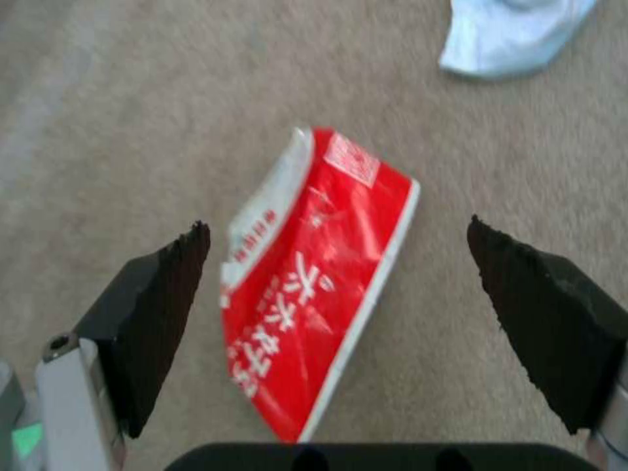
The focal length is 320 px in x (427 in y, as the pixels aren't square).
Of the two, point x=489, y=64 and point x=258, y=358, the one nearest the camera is point x=258, y=358.
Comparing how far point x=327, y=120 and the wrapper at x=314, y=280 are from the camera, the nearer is the wrapper at x=314, y=280.
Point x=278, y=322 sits 20.4 centimeters from the camera.
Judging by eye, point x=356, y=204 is 22.1 centimeters from the camera.
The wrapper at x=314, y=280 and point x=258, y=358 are 5.1 centimeters apart.
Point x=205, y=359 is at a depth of 23.7 centimeters.
